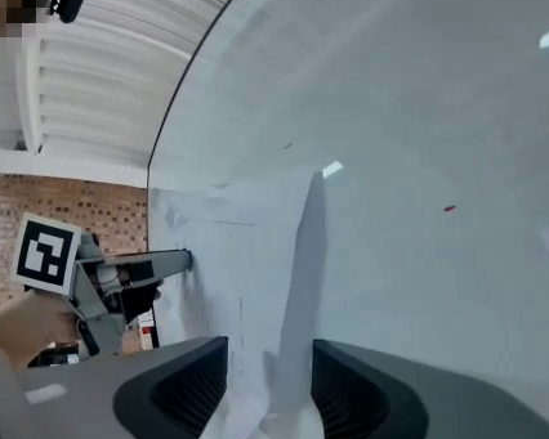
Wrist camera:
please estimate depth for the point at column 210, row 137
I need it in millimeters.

about 227 millimeters

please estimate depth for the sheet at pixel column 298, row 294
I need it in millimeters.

about 110 millimeters

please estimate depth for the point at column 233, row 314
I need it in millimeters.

about 158 millimeters

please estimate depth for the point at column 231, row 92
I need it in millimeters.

about 202 millimeters

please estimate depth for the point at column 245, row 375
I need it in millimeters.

about 140 millimeters

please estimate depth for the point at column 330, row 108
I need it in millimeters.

about 107 millimeters

